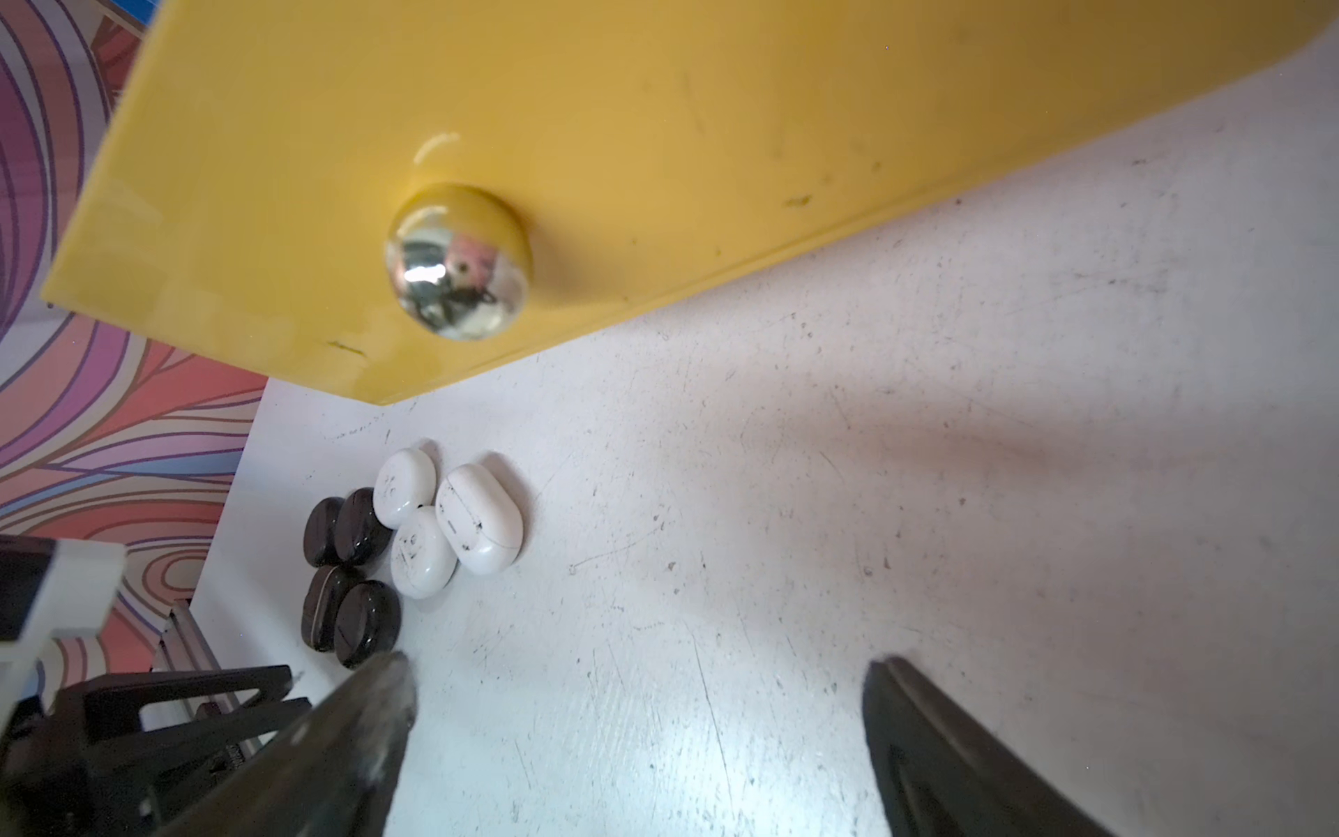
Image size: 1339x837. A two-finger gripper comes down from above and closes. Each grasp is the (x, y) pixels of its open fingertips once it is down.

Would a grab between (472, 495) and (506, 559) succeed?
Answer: No

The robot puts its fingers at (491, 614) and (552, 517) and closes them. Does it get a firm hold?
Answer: No

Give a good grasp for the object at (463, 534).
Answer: [[483, 453], [526, 572]]

